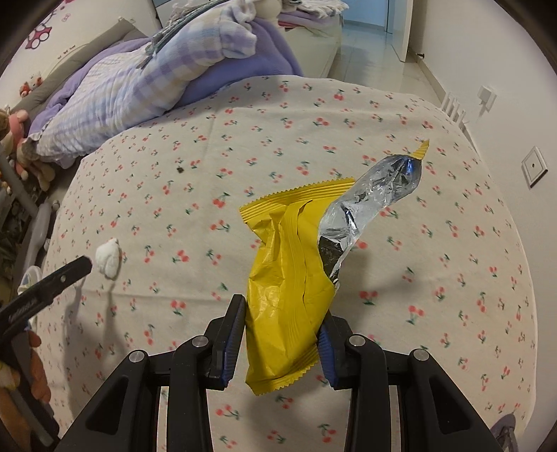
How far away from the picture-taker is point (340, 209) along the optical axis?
0.321 feet

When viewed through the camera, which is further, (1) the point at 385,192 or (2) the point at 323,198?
(2) the point at 323,198

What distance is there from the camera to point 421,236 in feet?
0.542

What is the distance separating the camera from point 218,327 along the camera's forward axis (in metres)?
0.081

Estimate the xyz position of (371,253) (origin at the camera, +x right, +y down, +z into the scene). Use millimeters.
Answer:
(76, 21, 164)

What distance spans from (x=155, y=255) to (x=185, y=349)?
14.5 centimetres

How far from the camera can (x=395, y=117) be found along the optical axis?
0.754 feet

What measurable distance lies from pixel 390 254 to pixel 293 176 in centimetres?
11.5

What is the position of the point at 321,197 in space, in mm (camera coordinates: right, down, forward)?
(25, -17, 127)

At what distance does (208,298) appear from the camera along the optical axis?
0.159m

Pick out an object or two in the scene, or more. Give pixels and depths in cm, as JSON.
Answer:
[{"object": "yellow snack wrapper", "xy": [287, 307], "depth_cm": 9.2}, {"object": "cherry-print bedsheet", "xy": [418, 244], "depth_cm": 16.3}]

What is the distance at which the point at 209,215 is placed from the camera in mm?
197

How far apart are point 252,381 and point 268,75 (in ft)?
1.148

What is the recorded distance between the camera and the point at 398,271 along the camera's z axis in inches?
6.07

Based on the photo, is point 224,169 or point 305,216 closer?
point 305,216

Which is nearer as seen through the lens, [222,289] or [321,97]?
[222,289]

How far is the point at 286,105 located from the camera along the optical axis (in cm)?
26.4

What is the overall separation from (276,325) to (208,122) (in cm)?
27.8
